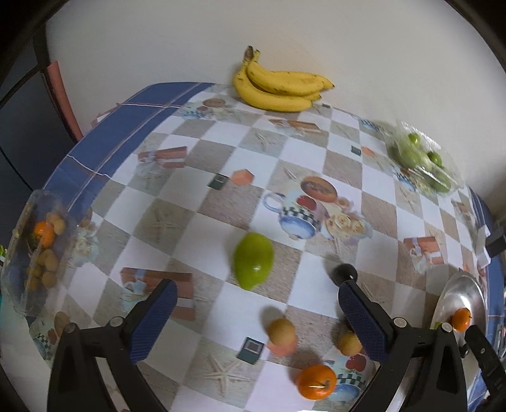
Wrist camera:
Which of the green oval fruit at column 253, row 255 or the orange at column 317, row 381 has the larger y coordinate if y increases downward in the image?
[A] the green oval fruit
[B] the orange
[B] the orange
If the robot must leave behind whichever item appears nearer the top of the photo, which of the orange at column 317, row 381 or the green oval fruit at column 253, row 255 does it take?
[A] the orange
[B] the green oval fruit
[A] the orange
